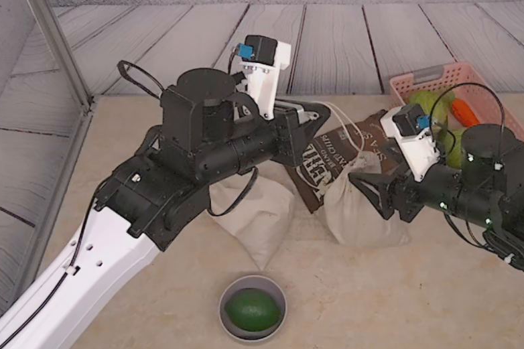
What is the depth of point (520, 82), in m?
1.248
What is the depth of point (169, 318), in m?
0.888
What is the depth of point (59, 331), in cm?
41.4
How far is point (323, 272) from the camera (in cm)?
94.6
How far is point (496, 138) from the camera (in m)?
0.551
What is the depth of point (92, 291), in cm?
43.0
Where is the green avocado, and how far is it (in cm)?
(255, 309), 82.7 cm
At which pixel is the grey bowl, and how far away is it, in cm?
(255, 308), 82.7 cm
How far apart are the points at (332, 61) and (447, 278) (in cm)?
54.3
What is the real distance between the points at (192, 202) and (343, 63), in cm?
77.7
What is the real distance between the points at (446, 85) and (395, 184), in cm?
66.4
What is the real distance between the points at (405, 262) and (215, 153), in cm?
56.7
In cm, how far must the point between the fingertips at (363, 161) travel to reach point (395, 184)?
10.2
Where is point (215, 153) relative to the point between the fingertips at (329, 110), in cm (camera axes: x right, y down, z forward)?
-12.6, 5.0, -11.8
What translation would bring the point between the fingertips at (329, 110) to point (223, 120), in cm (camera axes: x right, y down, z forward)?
-11.3, 1.6, -15.3
